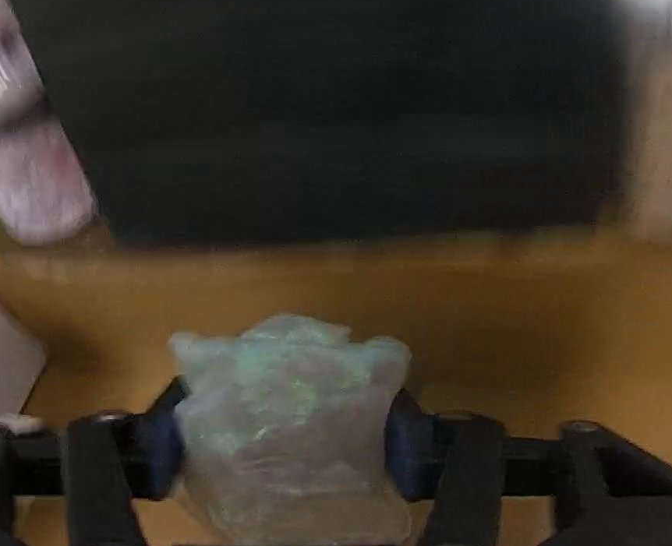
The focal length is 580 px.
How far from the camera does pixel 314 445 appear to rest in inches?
4.18

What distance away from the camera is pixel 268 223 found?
280 mm

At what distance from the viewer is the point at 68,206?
0.34 metres

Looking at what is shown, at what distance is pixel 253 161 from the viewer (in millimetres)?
257

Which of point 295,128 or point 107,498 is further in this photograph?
point 295,128

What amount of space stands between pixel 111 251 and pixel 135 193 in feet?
0.21

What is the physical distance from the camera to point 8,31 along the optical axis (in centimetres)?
25.0

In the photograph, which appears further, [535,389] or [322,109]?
[322,109]

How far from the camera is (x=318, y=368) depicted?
116mm

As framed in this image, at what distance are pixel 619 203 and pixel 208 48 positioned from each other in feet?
0.62

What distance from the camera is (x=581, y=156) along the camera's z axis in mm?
211

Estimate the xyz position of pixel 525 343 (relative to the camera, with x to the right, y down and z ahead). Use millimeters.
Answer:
(64, 24, 186)

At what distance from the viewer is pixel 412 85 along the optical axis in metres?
0.21

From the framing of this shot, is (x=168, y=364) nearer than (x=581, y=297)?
No

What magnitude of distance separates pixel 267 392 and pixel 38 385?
204 millimetres

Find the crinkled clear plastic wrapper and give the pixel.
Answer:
(293,423)

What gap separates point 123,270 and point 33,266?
4.6cm

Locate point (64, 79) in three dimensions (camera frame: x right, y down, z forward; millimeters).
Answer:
(-129, -93, 244)
